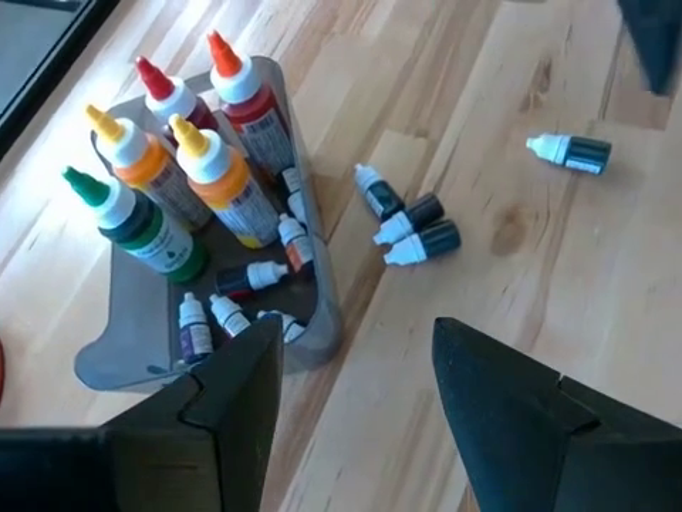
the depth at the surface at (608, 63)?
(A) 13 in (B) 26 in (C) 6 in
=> (A) 13 in
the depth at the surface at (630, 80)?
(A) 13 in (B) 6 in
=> (A) 13 in
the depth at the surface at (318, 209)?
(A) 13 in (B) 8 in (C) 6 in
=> (A) 13 in
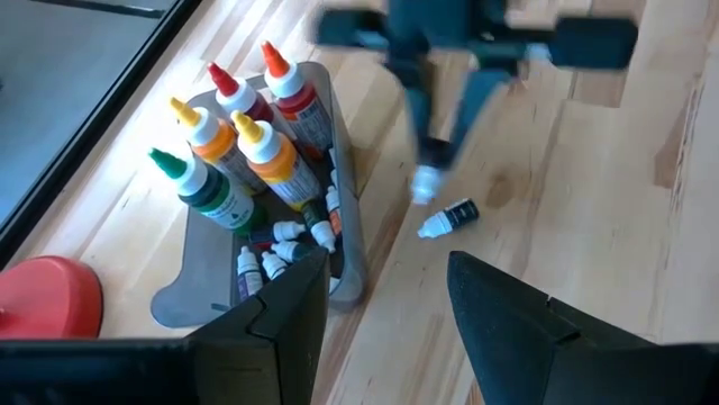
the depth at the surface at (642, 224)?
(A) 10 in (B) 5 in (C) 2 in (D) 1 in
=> (A) 10 in
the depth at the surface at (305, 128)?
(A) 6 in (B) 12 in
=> (B) 12 in
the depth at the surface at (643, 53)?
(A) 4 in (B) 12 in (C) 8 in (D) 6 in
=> (B) 12 in
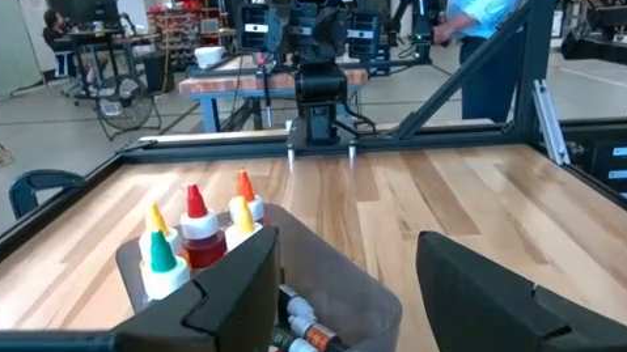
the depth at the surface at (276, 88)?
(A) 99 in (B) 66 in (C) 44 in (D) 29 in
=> (B) 66 in
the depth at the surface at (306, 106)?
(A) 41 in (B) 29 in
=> (B) 29 in
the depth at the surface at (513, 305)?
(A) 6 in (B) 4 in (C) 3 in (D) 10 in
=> (C) 3 in
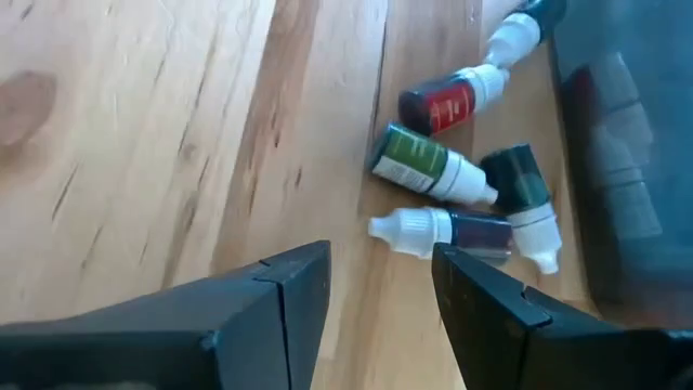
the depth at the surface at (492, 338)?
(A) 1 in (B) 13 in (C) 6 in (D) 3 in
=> (D) 3 in
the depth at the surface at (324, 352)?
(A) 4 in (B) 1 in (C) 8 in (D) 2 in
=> (A) 4 in
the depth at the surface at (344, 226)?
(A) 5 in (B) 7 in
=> (A) 5 in
